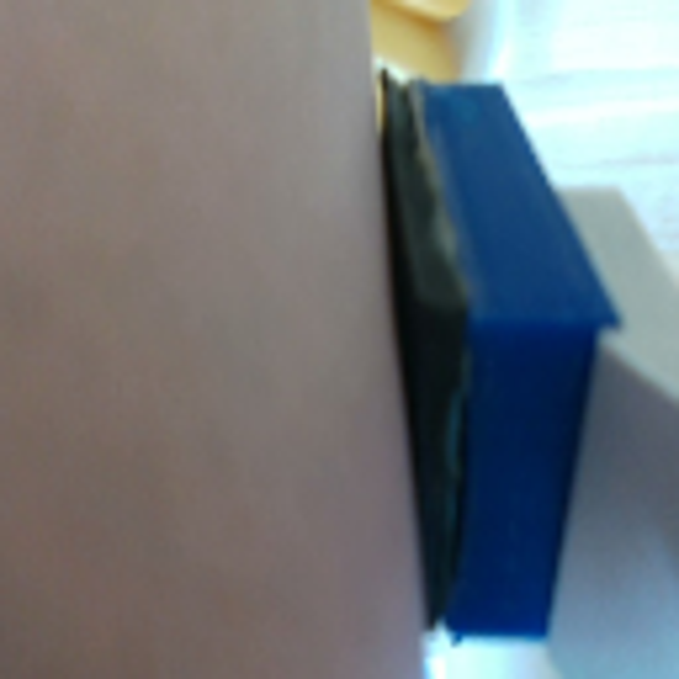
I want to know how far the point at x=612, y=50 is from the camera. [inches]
11.8
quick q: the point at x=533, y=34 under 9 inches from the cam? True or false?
False
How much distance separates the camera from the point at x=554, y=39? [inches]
11.8
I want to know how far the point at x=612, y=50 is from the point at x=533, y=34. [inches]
1.4
